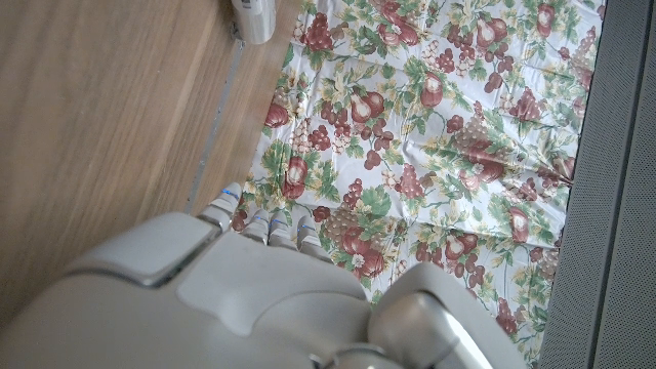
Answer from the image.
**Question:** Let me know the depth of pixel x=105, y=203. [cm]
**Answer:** 15.2 cm

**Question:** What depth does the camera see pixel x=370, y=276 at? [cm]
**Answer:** 56.2 cm

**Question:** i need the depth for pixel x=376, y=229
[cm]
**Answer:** 56.3 cm

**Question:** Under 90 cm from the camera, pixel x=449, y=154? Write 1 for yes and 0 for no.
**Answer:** 1

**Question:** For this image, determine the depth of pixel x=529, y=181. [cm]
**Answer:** 64.0 cm

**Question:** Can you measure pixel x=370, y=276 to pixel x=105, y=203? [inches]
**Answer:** 20.6 in

